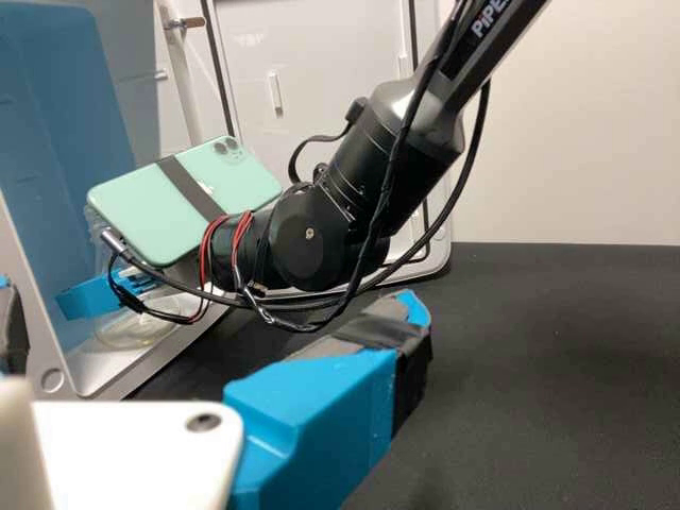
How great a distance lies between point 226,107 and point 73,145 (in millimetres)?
194

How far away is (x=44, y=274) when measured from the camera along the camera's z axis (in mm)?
564

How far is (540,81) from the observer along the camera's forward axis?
60.0 centimetres

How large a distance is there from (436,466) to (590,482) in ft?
0.296

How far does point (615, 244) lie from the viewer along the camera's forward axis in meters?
0.619

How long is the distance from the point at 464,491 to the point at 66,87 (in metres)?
0.551

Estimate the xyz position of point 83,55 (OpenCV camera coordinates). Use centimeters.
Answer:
(-26.8, -21.2, 51.0)

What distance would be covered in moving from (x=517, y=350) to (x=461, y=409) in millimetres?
97

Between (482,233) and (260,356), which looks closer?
(260,356)

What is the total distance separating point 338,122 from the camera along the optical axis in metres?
0.517

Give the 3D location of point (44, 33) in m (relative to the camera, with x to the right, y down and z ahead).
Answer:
(-0.309, -0.236, 0.509)

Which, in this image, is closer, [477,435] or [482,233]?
[477,435]

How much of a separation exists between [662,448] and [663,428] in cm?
2.1

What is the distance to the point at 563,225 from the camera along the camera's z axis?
0.645 metres

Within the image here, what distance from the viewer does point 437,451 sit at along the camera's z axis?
327mm

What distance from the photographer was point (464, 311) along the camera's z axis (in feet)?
1.654

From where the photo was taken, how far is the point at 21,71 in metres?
0.526

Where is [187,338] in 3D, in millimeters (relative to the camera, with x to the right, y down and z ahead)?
(-160, 87, 507)

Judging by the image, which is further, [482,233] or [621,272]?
[482,233]

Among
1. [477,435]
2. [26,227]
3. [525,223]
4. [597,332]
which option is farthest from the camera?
[525,223]

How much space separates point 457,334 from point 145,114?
0.398 m

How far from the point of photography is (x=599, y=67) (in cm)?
57.7

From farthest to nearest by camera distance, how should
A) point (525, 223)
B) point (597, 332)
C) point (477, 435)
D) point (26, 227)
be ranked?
point (525, 223)
point (26, 227)
point (597, 332)
point (477, 435)
